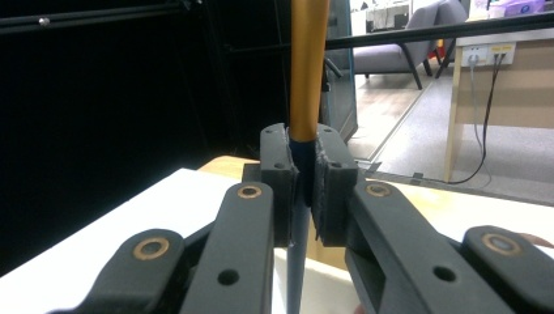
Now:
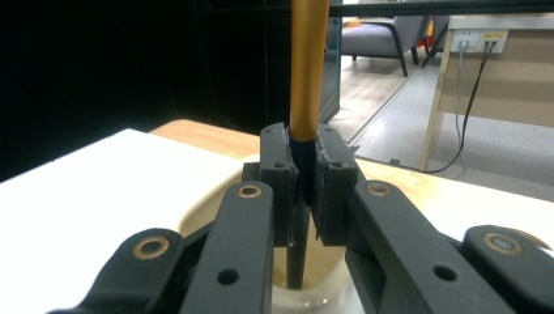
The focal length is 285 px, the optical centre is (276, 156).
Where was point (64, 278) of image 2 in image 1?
hidden
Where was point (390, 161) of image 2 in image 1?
[413, 175]
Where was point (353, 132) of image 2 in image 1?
[373, 149]
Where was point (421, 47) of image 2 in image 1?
[433, 59]
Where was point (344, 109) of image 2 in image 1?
[362, 127]
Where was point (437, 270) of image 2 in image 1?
on the gripper
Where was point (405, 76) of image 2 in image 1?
[420, 89]
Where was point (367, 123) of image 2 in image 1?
[387, 139]
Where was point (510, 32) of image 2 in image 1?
[517, 43]
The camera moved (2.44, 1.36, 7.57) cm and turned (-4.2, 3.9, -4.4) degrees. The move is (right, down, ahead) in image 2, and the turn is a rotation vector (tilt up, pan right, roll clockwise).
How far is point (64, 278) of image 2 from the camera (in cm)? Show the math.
In image 1: hidden, so can't triangulate
Estimated depth: about 23.4 cm
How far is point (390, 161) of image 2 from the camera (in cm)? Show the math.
In image 1: (413, 175)
Lens distortion: small
With the camera's turn undone = (413, 175) rotated by (4.2, -3.9, 4.4) degrees = (388, 163)
Shift in x = 388 - 390 = -2 px, too small to triangulate
Estimated depth: about 160.0 cm
